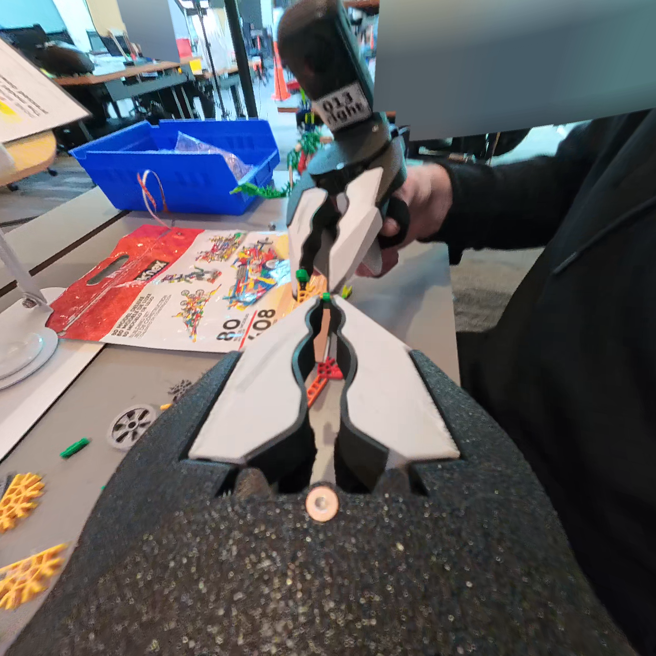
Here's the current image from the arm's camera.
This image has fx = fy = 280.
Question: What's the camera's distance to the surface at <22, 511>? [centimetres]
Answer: 19.4 cm.

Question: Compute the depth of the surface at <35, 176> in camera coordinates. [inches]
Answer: 113.2 in.

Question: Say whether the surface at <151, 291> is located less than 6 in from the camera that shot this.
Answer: Nope.

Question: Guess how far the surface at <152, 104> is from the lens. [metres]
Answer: 2.535 m.

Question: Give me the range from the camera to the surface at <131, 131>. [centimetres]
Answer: 56.3 cm.

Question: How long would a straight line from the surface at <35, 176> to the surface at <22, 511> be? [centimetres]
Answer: 427.1 cm.

